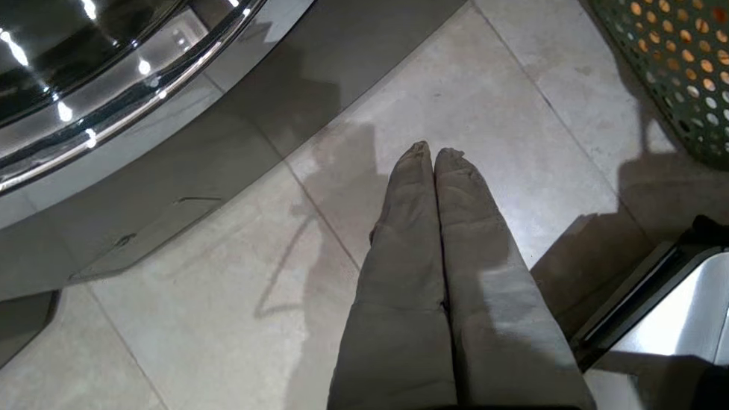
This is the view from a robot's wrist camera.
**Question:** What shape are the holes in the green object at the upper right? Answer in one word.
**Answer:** round

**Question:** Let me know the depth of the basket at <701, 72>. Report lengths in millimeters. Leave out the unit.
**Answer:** 477

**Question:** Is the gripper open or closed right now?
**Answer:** closed

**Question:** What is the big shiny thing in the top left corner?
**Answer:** a front-loading washing machine or dryer

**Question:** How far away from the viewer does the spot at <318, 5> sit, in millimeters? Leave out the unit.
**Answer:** 381

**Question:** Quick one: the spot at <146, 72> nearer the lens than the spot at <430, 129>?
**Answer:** Yes.

